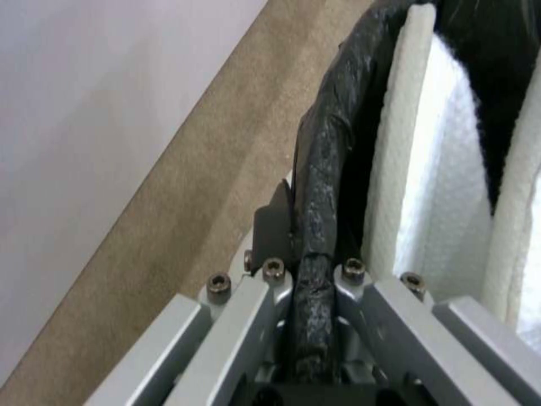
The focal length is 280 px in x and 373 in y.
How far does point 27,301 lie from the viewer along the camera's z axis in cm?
38.6

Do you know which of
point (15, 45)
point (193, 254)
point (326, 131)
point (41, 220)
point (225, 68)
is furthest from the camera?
point (225, 68)

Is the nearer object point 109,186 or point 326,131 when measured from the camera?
point 326,131

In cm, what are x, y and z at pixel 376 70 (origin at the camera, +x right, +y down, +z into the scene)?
(5.1, -4.7, 13.0)

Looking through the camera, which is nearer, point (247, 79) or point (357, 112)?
point (357, 112)

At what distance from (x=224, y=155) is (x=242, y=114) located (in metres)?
0.093

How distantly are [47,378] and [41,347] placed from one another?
37 millimetres

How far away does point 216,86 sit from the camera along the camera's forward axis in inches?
24.34

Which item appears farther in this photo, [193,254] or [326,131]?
[193,254]

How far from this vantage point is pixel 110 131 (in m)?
0.399

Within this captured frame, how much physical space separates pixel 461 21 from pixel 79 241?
0.505 meters

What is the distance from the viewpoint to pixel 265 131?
61.3cm

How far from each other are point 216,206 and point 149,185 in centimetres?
12.9

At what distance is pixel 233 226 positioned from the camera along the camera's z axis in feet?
1.724

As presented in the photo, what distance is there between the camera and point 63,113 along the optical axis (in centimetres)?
32.7

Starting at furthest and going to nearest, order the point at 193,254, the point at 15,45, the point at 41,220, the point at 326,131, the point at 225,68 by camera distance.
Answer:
the point at 225,68 > the point at 193,254 > the point at 41,220 > the point at 15,45 > the point at 326,131

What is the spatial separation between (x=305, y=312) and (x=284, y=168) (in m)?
0.514

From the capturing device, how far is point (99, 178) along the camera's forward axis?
416 millimetres

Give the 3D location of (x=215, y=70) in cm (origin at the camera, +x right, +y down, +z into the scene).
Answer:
(-11.9, -21.9, 60.9)

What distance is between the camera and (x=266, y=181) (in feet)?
1.880

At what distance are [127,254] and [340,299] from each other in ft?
1.562

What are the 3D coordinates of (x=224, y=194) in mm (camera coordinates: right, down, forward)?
(-88, -11, 541)

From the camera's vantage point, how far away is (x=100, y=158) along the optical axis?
403 mm
